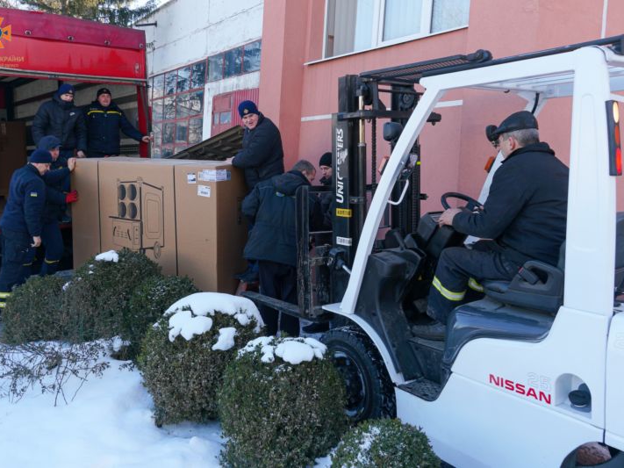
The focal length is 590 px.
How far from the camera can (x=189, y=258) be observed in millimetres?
5768

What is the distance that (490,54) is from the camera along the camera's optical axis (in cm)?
295

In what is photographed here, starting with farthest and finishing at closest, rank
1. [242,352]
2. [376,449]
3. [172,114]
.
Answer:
[172,114], [242,352], [376,449]

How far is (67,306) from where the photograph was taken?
4.80m

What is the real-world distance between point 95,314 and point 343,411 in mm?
2466

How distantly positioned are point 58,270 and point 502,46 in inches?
228

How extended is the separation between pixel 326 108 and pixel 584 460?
533cm

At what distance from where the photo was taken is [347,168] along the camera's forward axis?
4.01 meters

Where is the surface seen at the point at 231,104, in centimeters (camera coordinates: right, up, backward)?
(-162, 261, -1186)

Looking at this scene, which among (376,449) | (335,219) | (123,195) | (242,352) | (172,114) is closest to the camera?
(376,449)

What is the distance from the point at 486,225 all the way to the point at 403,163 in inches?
24.2

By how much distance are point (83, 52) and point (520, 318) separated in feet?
21.7

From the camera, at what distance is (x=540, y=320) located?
8.68 ft

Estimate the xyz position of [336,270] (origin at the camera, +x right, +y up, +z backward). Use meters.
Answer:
(0.17, -0.26, -4.19)

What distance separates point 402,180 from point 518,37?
179cm

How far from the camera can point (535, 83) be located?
3427 mm

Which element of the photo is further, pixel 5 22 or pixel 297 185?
pixel 5 22

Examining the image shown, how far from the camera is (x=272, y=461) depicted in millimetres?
3065

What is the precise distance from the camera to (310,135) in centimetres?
754

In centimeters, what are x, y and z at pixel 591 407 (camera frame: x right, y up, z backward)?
(110, -68, -234)

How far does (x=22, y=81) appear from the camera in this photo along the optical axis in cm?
1026

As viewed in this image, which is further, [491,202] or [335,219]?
[335,219]

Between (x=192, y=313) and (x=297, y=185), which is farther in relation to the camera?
(x=297, y=185)
